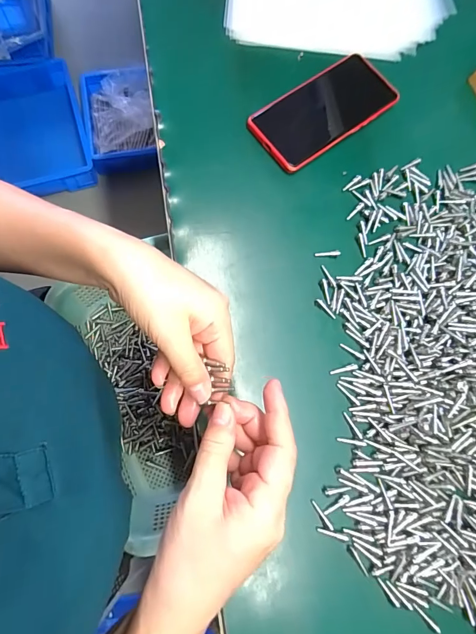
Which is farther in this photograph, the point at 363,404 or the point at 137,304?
the point at 363,404

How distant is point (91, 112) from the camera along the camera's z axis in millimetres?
994

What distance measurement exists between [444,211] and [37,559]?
0.437m

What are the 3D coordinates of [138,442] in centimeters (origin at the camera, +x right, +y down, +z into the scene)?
(-12.0, 14.4, 44.9)

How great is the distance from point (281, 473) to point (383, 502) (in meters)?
0.160

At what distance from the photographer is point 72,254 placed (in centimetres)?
24.9

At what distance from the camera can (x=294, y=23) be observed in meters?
0.528

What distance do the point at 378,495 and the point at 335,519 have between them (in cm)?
4.1

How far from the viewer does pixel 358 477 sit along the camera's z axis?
0.347 meters

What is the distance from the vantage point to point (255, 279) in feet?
1.206

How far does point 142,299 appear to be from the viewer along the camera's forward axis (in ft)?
0.782

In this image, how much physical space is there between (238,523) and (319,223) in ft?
0.906

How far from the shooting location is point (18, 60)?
93.7cm

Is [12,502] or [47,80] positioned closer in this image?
[12,502]

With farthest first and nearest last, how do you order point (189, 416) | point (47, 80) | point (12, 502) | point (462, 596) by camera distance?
point (47, 80)
point (462, 596)
point (189, 416)
point (12, 502)

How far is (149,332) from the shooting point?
244mm

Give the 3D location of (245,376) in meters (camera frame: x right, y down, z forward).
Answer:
(0.005, 0.051, 0.347)

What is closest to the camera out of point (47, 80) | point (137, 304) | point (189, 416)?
point (137, 304)

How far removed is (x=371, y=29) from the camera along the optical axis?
543 mm

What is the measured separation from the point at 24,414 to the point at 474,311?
371mm

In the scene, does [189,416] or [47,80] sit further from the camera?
[47,80]

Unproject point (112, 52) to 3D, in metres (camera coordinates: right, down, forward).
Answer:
(-0.504, -1.060, 1.327)

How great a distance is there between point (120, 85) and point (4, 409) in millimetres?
1082
